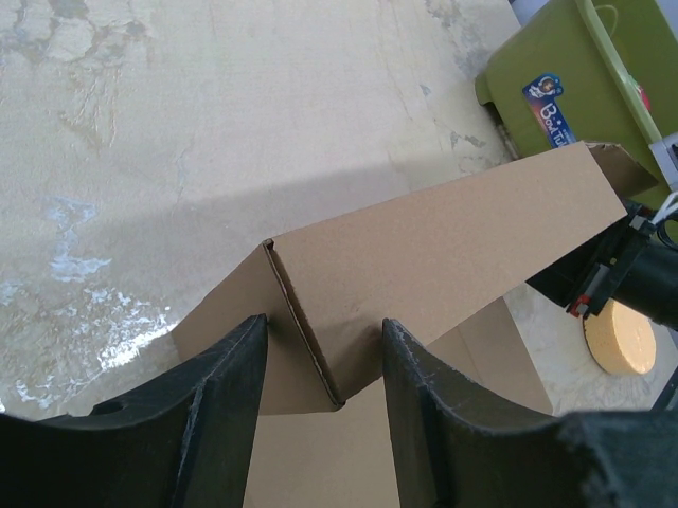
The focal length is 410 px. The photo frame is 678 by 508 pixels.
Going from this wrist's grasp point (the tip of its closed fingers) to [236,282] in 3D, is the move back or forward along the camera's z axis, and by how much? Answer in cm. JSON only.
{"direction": "forward", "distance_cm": 1.9}

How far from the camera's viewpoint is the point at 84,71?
0.982ft

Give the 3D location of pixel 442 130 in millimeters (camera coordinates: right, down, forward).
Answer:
(119, -156, 508)

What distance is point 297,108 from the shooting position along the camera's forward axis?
1.299 feet

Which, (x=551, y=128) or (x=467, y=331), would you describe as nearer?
(x=467, y=331)

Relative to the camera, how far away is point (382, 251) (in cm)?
16.3

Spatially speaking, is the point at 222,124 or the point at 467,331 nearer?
the point at 222,124

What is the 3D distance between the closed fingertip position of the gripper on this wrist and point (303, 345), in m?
0.013

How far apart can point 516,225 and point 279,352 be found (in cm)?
13.7

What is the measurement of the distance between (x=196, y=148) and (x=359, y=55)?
0.241 metres

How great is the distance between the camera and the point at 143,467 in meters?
0.056

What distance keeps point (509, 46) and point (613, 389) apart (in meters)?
0.474

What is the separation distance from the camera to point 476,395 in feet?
0.260

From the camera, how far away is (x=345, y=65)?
45.1 centimetres

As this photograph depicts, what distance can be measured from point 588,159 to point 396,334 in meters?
0.241

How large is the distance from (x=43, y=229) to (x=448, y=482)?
0.958 feet

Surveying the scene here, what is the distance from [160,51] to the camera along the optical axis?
33.6cm

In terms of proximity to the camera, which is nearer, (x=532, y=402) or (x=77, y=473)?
(x=77, y=473)

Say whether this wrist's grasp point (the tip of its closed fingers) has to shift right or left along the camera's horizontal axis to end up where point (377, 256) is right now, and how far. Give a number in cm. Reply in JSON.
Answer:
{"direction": "right", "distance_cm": 2.0}

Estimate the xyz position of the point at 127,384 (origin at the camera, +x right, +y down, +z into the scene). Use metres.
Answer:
(-0.138, 0.080, 0.259)

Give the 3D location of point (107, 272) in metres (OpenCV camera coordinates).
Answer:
(-0.157, 0.010, 0.270)

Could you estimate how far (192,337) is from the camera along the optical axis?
24.3 centimetres

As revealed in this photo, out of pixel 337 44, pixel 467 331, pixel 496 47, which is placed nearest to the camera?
pixel 467 331

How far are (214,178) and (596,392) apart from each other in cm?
52.5

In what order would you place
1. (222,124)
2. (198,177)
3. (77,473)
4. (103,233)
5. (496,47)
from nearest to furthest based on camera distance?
1. (77,473)
2. (103,233)
3. (198,177)
4. (222,124)
5. (496,47)

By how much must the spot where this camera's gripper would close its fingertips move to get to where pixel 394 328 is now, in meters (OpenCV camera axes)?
(0.023, -0.002, -0.020)

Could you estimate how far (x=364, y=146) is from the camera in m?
0.430
